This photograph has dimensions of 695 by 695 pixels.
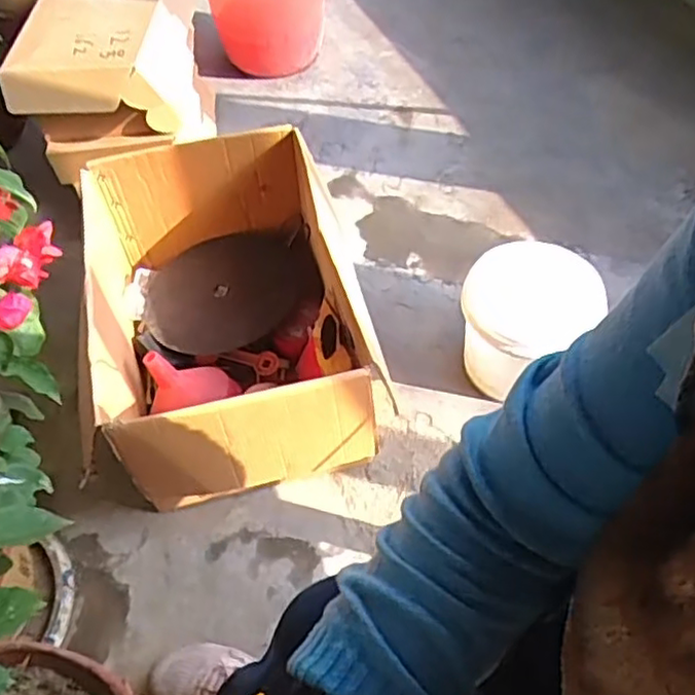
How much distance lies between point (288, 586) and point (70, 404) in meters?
0.502

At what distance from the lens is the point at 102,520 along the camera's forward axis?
1.094 m

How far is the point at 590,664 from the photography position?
312 mm

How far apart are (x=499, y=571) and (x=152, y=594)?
0.828 metres

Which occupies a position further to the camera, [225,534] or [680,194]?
[680,194]

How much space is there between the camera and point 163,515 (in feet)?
3.556

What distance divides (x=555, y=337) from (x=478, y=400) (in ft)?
0.619

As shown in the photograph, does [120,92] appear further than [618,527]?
Yes

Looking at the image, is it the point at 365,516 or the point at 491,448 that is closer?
the point at 491,448

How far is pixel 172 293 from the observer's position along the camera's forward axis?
1210mm

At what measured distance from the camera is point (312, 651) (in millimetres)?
333

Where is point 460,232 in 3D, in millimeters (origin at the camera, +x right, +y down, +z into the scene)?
(222, -226, 1370)

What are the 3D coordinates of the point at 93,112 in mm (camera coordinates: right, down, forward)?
(-454, -419, 1239)

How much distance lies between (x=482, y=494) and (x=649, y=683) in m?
0.101

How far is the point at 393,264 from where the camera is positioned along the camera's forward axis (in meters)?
1.352

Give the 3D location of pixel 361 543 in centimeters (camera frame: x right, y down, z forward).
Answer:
(2.1, 29.7, 105.2)

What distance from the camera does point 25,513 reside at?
59.1 centimetres

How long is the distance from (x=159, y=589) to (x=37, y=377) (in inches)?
18.33

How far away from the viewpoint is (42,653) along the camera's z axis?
751mm

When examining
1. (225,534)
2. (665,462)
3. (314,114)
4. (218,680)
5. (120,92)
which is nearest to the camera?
(665,462)

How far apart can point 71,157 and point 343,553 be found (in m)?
0.944

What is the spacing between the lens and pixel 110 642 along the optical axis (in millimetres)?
992

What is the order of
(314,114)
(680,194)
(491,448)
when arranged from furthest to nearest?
(314,114), (680,194), (491,448)
